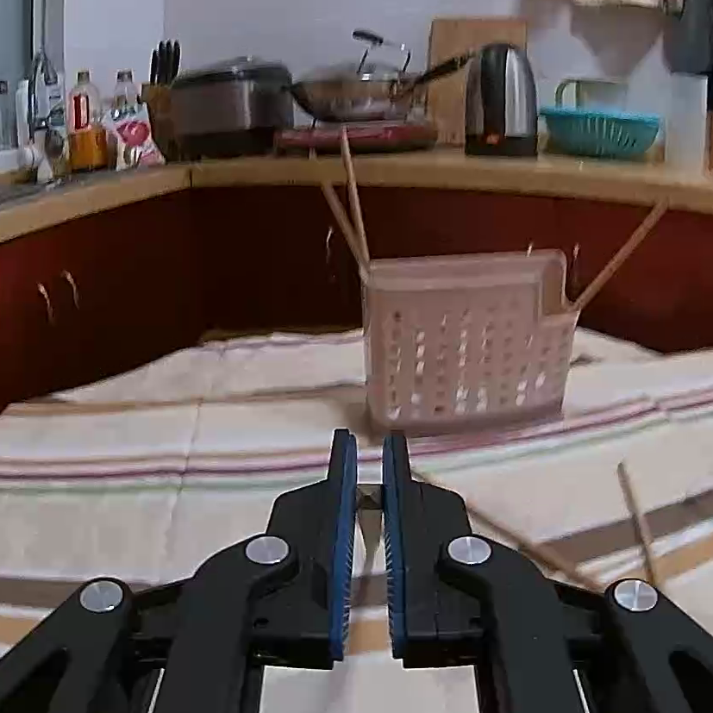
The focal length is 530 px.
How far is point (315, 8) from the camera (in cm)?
138.3
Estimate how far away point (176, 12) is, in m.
1.539
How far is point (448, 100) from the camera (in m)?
1.272
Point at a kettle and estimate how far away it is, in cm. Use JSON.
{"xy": [501, 91], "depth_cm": 91.0}
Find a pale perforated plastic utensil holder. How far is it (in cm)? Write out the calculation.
Position in the image: (467, 340)
Opposite edges: (465, 256), (476, 427)
Size in the image = √((476 − 465)² + (427 − 256)²) = 171 px
Actual size ≈ 14.9 cm
Depth = focal length × actual size / size in the image = 530 × 14.9 / 171 = 46.2 cm
